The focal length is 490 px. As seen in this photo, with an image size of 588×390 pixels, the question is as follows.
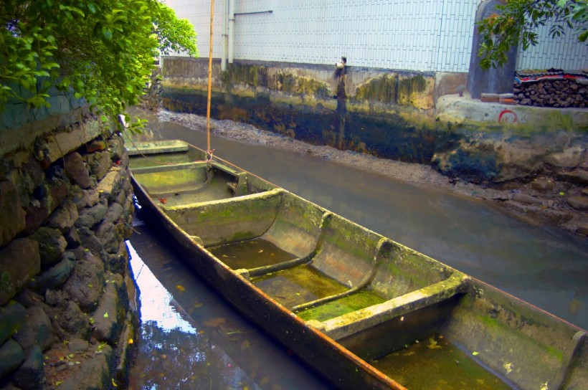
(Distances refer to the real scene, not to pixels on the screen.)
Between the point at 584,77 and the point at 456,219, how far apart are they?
282cm

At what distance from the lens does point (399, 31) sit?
9430mm

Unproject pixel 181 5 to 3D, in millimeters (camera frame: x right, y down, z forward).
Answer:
(-3943, -6621, 17062)

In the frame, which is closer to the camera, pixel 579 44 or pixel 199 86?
pixel 579 44

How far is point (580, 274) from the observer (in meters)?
5.73

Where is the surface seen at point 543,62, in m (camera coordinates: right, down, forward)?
(4.02, -2.13, 7.87)

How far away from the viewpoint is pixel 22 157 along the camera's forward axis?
8.33 feet

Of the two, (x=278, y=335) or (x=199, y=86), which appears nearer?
(x=278, y=335)

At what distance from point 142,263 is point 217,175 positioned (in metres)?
2.19

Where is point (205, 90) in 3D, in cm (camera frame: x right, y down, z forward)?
(-282, -332, 1555)

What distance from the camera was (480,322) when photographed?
406 cm

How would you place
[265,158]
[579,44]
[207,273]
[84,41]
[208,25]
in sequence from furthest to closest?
[208,25] → [265,158] → [579,44] → [207,273] → [84,41]

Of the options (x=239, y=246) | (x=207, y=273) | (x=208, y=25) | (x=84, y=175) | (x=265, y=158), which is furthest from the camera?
(x=208, y=25)

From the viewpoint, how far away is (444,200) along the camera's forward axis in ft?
26.3

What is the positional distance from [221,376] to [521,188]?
19.1ft

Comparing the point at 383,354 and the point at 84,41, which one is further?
the point at 383,354

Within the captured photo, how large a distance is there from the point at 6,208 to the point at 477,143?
24.4 feet

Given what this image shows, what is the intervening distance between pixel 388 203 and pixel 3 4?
6.54 meters

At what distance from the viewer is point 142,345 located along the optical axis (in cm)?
441

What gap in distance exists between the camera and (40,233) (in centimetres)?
267

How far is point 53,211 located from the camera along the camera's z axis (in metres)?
2.95

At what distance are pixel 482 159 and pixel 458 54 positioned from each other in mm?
1994

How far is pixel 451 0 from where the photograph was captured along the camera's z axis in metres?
8.61
